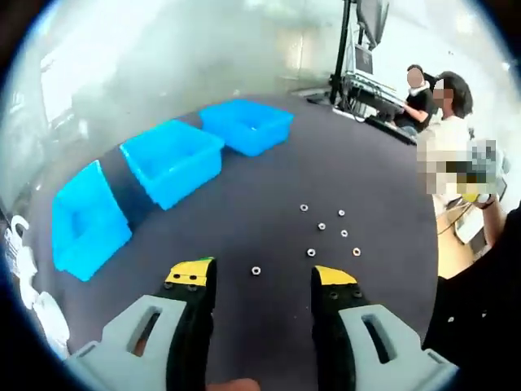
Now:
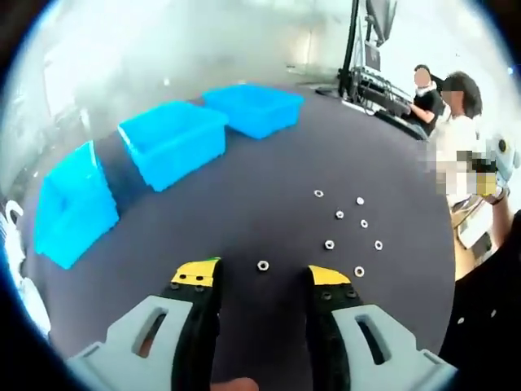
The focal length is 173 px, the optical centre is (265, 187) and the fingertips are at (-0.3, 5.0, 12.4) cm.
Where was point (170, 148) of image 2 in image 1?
[172, 174]
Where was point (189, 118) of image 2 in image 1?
[187, 141]
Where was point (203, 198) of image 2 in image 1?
[204, 215]
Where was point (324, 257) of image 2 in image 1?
[306, 263]
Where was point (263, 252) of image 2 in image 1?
[256, 259]
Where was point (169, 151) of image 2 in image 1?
[171, 176]
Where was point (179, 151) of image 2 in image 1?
[180, 175]
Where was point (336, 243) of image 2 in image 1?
[317, 251]
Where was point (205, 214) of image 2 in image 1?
[207, 229]
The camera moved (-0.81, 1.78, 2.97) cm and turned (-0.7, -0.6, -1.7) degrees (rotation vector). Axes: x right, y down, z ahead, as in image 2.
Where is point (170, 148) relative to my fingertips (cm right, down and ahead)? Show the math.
Match in image 1: (172, 174)
Lens distortion: too large to triangulate
Depth ≈ 15.0 cm
Right of the camera ≈ -9.4 cm
Down from the camera ≈ -3.9 cm
From the fingertips = (right, down, depth) - fingertips = (-9.4, -3.9, 15.0) - (-0.3, 5.0, 12.4) = (-9.1, -8.9, 2.6) cm
Between the fingers? no
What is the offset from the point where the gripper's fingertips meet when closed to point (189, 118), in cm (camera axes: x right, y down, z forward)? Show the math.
Match in image 1: (187, 141)
Lens distortion: too large to triangulate
Depth ≈ 24.1 cm
Right of the camera ≈ -12.1 cm
Down from the camera ≈ -11.0 cm
From the fingertips = (right, down, depth) - fingertips = (-12.1, -11.0, 24.1) - (-0.3, 5.0, 12.4) = (-11.8, -16.0, 11.7) cm
Between the fingers? no
